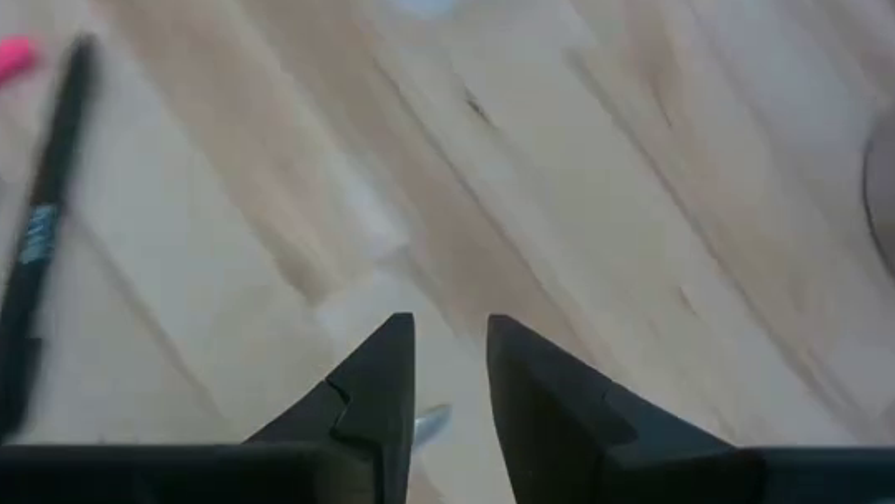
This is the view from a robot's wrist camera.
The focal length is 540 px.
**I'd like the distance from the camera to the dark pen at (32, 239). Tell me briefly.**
Roughly 16.7cm.

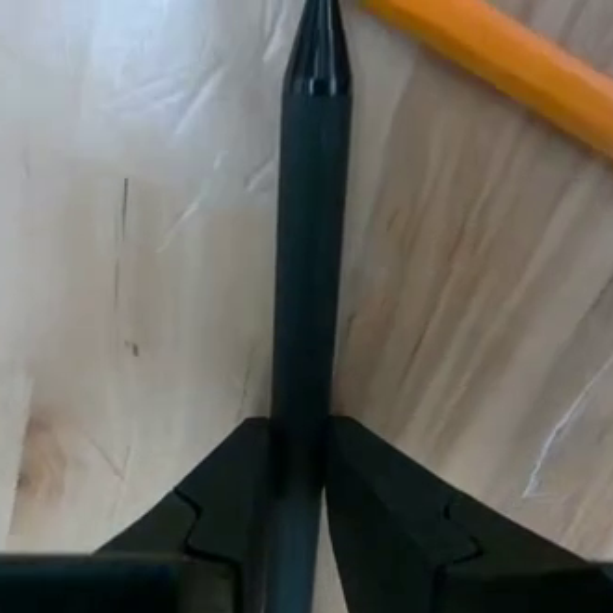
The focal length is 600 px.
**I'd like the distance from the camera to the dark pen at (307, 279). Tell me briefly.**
Roughly 9.0cm.

